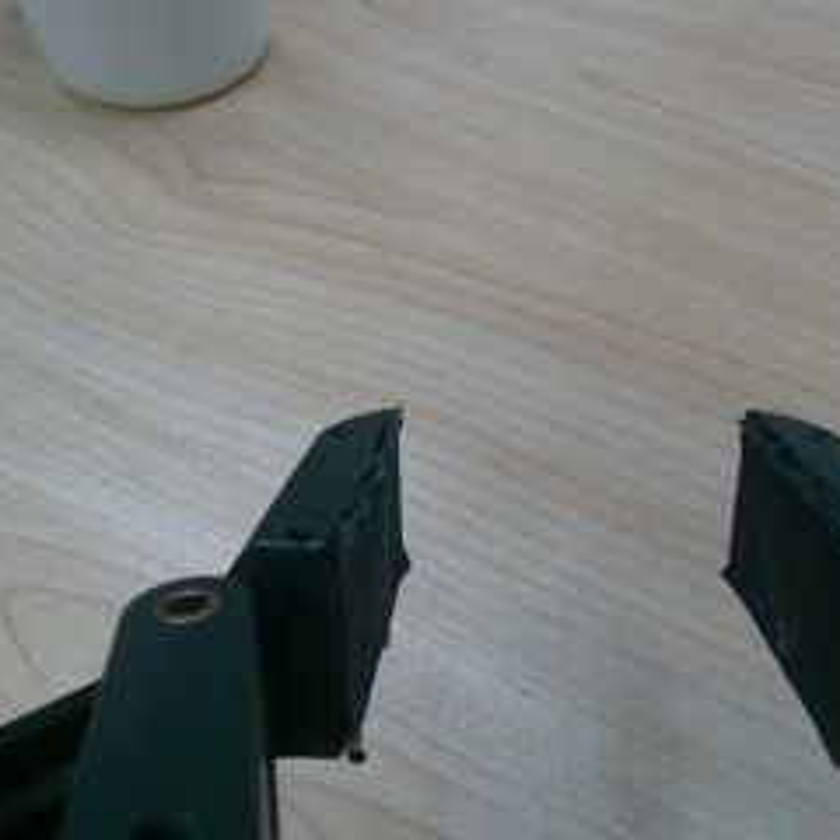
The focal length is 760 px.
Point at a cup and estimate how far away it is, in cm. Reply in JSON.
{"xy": [145, 54], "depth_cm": 22.4}
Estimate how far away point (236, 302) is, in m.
0.191
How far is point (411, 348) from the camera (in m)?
0.184
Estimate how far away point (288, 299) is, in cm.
19.3
